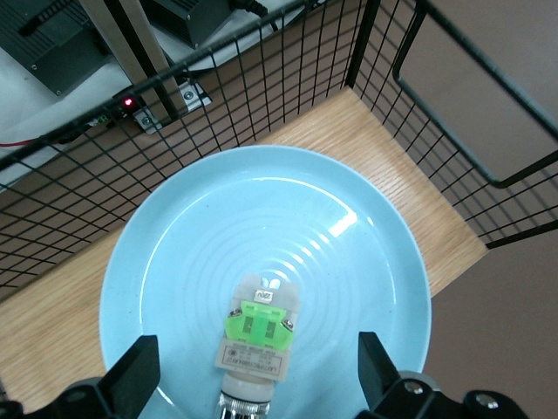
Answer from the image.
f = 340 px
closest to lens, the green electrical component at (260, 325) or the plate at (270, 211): green electrical component
